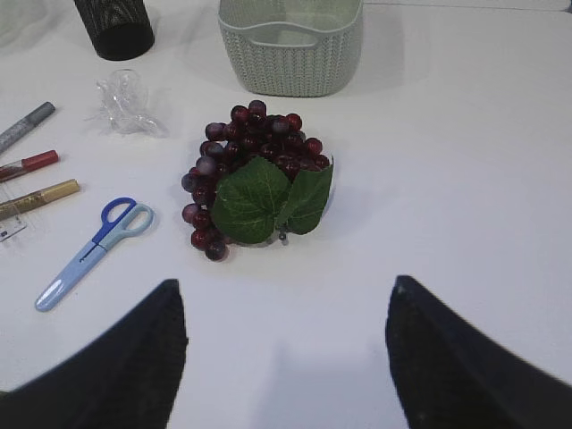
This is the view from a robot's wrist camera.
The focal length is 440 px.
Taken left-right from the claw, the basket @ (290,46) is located 0.014 m right.
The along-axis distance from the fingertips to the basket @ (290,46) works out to 0.370 m.
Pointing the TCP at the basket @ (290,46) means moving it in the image up.
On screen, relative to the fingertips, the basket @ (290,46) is higher.
